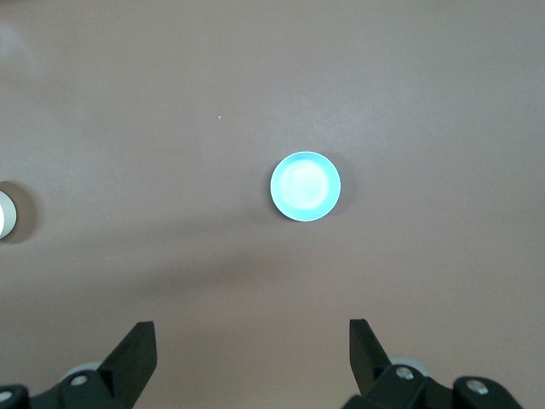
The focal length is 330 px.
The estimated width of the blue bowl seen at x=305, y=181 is 12.0 centimetres.
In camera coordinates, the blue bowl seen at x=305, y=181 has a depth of 59.0 centimetres.
